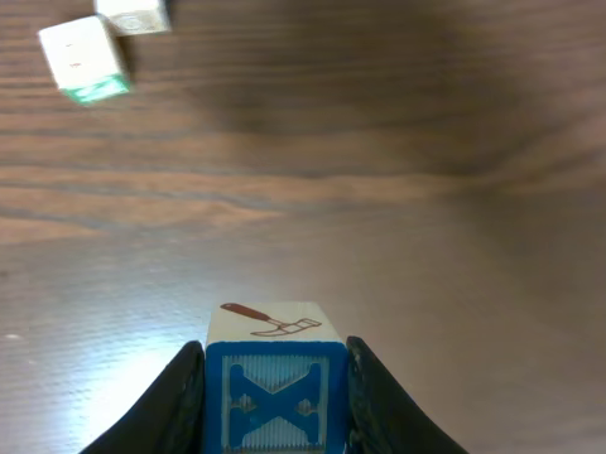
The point at (186,259) appears at a camera distance of 23cm.
The z-distance from the camera to the point at (392,418) is 6cm.
From the lens, the point at (383,114) is about 25cm away.
